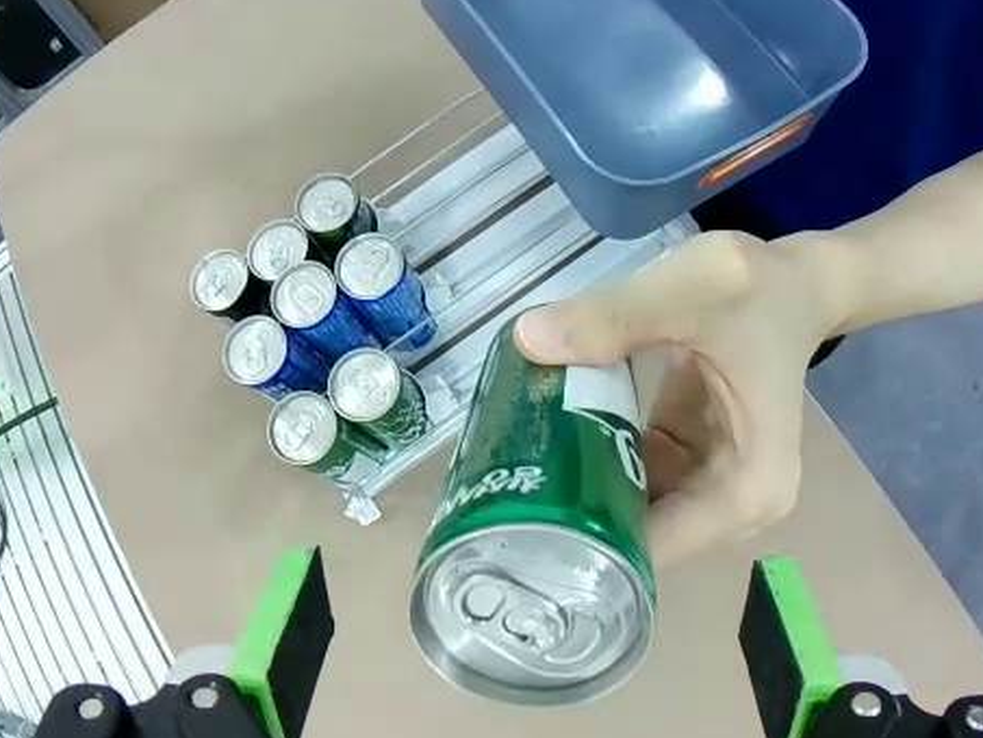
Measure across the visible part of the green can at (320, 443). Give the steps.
Actual size: about 4.2 cm
Edges: (302, 465), (341, 419)
Size in the image = sqrt((341 - 302)^2 + (465 - 419)^2) = 60 px
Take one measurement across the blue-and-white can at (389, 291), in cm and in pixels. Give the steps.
Actual size: about 4.9 cm
Edges: (359, 311), (416, 275)
Size in the image = sqrt((416 - 359)^2 + (311 - 275)^2) = 67 px
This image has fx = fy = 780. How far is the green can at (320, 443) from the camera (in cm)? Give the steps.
Distance = focal length * actual size / size in the image = 780 * 4.2 / 60 = 54.6 cm
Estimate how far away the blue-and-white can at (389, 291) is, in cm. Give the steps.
Distance = focal length * actual size / size in the image = 780 * 4.9 / 67 = 57.0 cm
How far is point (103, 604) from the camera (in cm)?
77.6
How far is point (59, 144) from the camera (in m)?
0.80
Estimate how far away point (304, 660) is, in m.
0.13
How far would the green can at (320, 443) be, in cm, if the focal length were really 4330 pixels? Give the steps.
Distance = focal length * actual size / size in the image = 4330 * 4.2 / 60 = 303.1 cm
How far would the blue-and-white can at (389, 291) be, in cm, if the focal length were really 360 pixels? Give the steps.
Distance = focal length * actual size / size in the image = 360 * 4.9 / 67 = 26.3 cm
